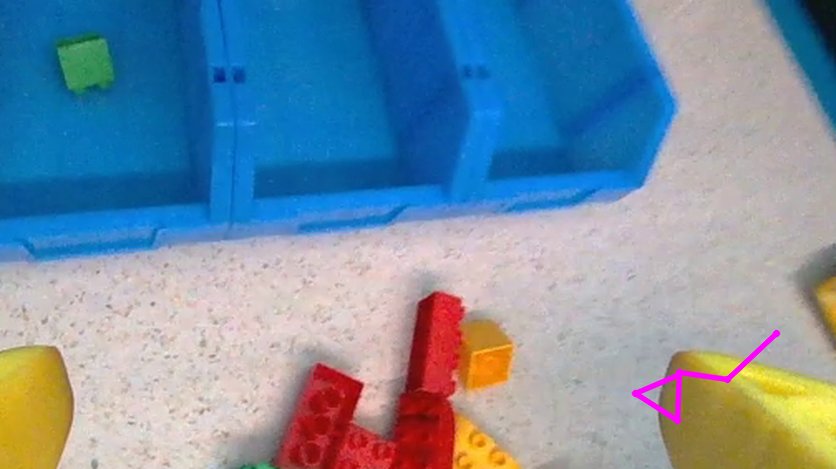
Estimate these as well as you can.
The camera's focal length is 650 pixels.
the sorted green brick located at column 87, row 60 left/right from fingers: left by 7.2 inches
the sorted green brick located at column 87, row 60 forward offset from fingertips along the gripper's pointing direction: 13.2 inches
